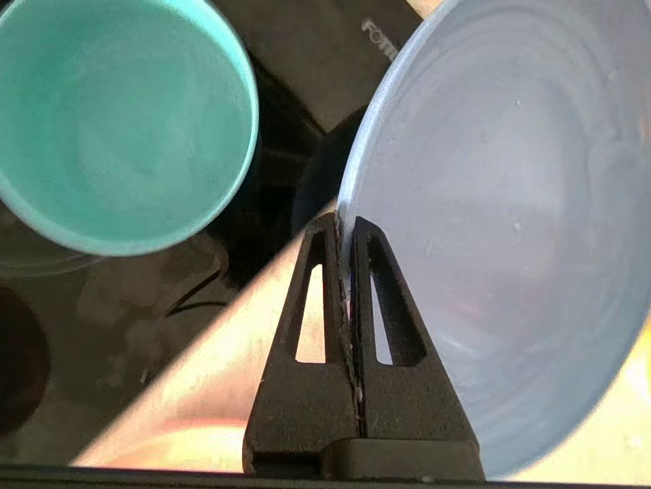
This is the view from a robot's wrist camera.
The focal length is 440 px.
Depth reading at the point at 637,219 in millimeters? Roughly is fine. 223 millimetres.
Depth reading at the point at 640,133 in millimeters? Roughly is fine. 211 millimetres.
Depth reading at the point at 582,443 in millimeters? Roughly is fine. 284 millimetres.
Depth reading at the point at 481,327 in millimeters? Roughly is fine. 207 millimetres.
